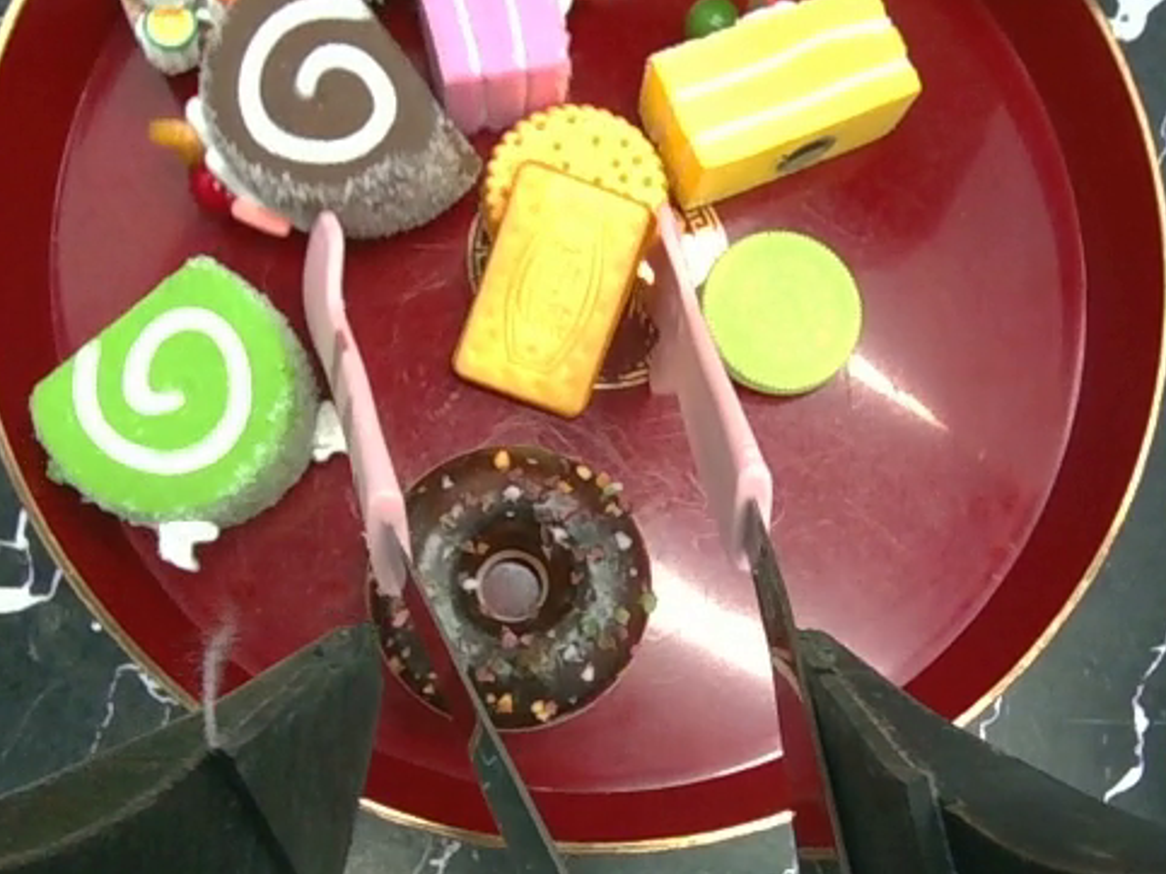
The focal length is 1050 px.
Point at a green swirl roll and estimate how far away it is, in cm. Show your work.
Position in the image: (175, 394)
Endpoints: (86, 500), (293, 330)
Size in pixels = √((293 − 86)² + (500 − 330)²) = 268 px
True size ≈ 5.8 cm
Distance = focal length × true size ÷ size in pixels = 1050 × 5.8 ÷ 268 = 22.7 cm
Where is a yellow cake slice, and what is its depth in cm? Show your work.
Position in the image: (778, 88)
Endpoints: (655, 143), (902, 39)
Size in pixels = √((902 − 655)² + (143 − 39)²) = 268 px
True size ≈ 6.9 cm
Distance = focal length × true size ÷ size in pixels = 1050 × 6.9 ÷ 268 = 27.0 cm
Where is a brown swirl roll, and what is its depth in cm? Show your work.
Position in the image: (324, 100)
Endpoints: (231, 7), (398, 232)
Size in pixels = √((398 − 231)² + (232 − 7)²) = 280 px
True size ≈ 6.2 cm
Distance = focal length × true size ÷ size in pixels = 1050 × 6.2 ÷ 280 = 23.2 cm
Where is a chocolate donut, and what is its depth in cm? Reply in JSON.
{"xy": [517, 583], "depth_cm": 24.2}
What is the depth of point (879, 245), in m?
0.293
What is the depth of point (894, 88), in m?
0.269
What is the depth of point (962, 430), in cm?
29.0
